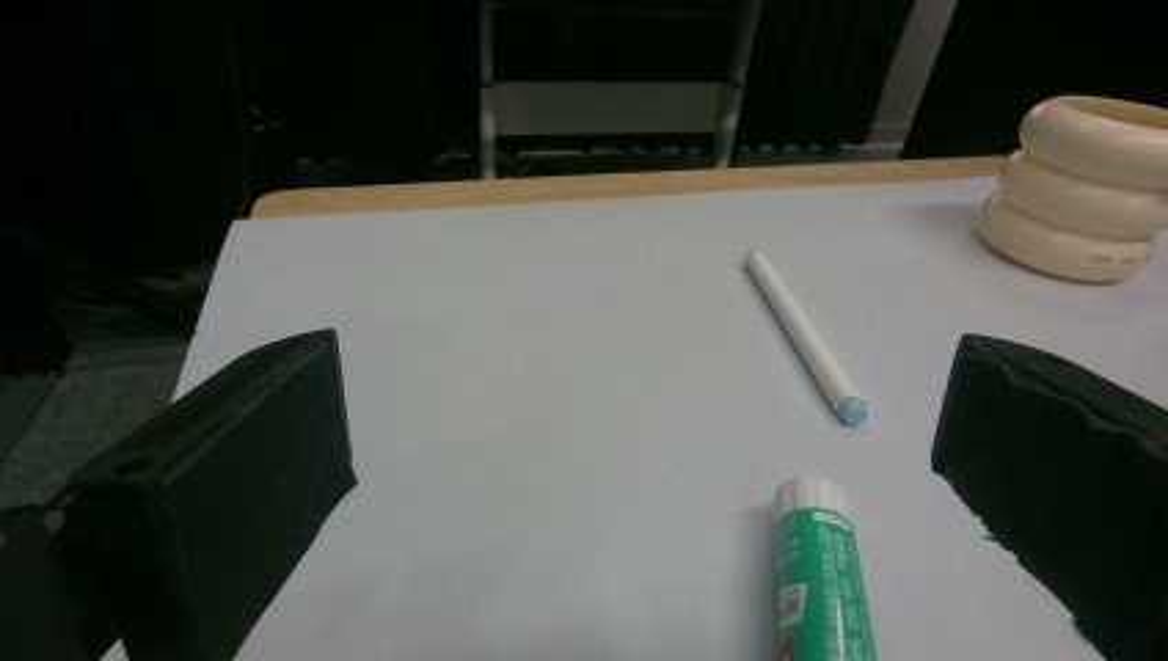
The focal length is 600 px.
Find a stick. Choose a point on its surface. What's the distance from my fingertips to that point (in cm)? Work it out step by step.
Where the fingertips would meet: at (638, 365), depth ≈ 11.2 cm
Stick: at (825, 571), depth ≈ 17.3 cm
Ahead = object depth - fingertip depth = 17.3 - 11.2 = 6.1 cm
Right of the fingertips ≈ 6.0 cm
Down from the fingertips ≈ 6.4 cm
Straight-line distance = √(ahead² + right² + down²) = √(6.1² + 6.0² + 6.4²) = 10.7 cm
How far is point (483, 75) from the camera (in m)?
1.587
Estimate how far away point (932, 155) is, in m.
1.357
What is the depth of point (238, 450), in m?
0.063
